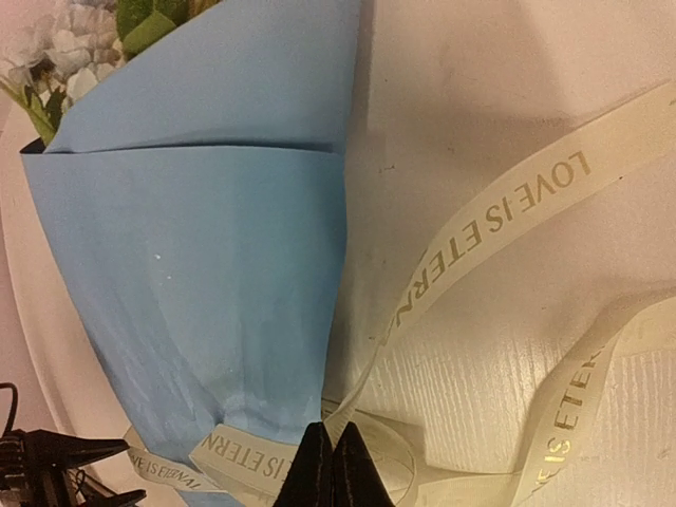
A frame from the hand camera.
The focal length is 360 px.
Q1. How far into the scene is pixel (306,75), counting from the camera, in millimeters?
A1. 122 mm

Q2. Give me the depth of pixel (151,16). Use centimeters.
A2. 12.3 cm

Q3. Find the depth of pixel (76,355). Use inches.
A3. 14.6 in

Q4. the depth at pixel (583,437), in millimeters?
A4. 121 mm

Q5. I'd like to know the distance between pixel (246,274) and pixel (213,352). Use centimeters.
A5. 4.9 cm

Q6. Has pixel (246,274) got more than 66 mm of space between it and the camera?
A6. yep

